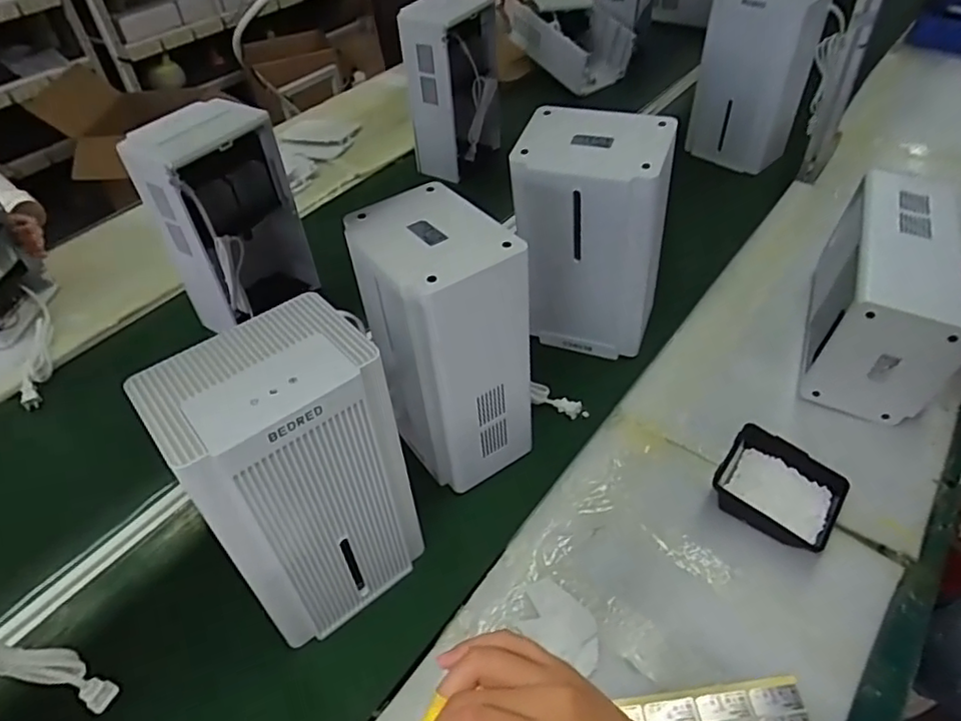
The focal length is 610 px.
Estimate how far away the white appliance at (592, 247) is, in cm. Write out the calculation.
Opposite edges: (599, 110), (569, 350)
Physical size ~ 35.9 cm
Size in the image = sqrt((599 - 569)**2 + (350 - 110)**2) = 242 px
Depth = focal length * physical size / size in the image = 610 * 35.9 / 242 = 90.5 cm
